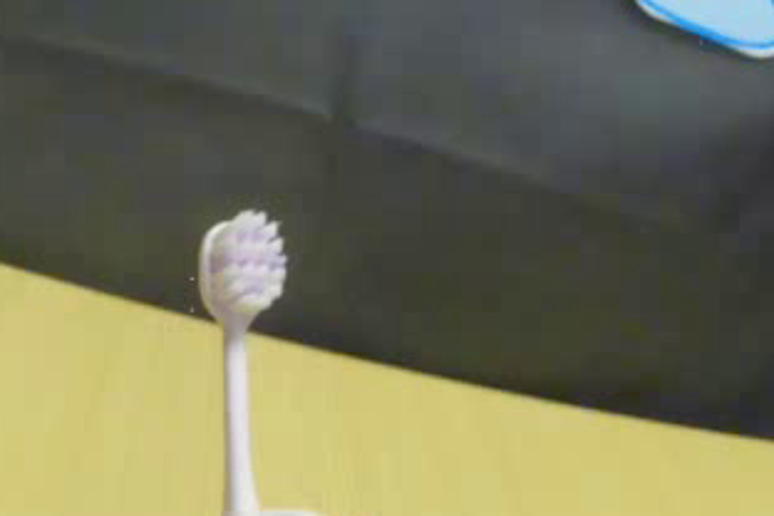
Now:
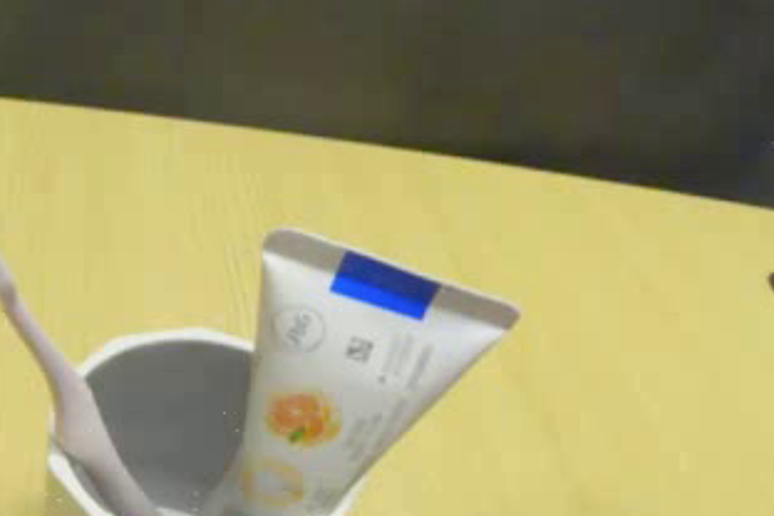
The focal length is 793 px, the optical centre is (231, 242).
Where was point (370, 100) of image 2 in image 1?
[451, 337]
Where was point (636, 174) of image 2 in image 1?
[681, 413]
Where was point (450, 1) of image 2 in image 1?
[530, 255]
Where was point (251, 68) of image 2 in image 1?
[353, 300]
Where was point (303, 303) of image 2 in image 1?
moved
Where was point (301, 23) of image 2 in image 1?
[401, 266]
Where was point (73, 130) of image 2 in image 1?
[194, 338]
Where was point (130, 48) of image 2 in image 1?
hidden
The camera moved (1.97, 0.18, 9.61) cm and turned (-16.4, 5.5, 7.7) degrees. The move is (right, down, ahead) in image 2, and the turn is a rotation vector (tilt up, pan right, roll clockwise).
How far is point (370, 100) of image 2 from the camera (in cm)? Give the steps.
Same point in image 1: (451, 337)
Lens distortion: too large to triangulate
Depth ≈ 65.3 cm
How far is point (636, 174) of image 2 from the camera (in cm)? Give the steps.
Same point in image 1: (681, 413)
Lens distortion: too large to triangulate
Depth ≈ 73.2 cm
